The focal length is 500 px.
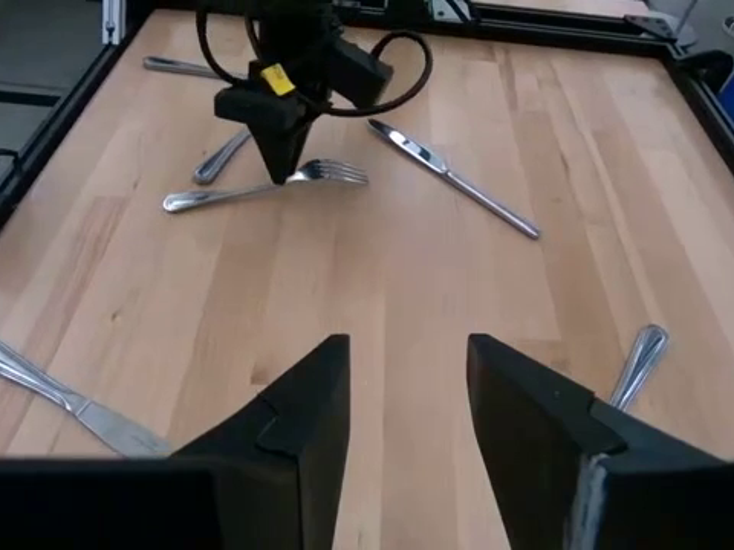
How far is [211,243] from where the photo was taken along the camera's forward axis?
0.424 metres

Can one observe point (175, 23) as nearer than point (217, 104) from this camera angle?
No

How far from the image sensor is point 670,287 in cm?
43.5

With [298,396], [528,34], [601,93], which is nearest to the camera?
[298,396]

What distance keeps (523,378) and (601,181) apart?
0.504 m

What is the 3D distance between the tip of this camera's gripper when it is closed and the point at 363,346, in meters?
0.268

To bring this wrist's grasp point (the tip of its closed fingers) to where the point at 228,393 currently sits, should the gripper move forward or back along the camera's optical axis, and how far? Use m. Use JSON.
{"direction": "forward", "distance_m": 0.234}

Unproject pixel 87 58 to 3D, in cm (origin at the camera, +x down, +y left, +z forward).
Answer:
(-25.6, 33.1, 58.2)

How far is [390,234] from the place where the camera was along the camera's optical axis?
0.447 meters

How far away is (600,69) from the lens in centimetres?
66.6

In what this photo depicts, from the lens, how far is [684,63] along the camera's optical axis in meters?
0.649

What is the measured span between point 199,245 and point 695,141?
56.6cm

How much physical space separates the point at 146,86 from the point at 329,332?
386 mm

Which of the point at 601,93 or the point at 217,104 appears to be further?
the point at 601,93

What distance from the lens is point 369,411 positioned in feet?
1.124

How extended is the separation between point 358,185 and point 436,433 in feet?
0.820

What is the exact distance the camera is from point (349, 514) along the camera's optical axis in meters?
0.302

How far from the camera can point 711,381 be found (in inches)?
14.96

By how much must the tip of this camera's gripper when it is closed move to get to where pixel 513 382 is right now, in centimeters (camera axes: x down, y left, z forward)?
(0.0, -1.4, -2.7)

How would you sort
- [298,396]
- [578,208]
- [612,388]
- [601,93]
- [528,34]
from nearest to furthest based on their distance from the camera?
[298,396], [612,388], [578,208], [601,93], [528,34]

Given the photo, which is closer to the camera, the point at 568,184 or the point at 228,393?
the point at 228,393

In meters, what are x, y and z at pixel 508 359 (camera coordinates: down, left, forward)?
(0.015, -0.025, 0.089)

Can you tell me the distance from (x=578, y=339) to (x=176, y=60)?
0.537m

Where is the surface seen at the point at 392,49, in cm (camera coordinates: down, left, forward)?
(-29.8, -3.3, 65.4)

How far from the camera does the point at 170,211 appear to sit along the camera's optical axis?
442 mm

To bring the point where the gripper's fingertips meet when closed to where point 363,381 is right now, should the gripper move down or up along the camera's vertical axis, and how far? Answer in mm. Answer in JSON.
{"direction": "down", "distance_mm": 58}

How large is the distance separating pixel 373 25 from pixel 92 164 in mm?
419
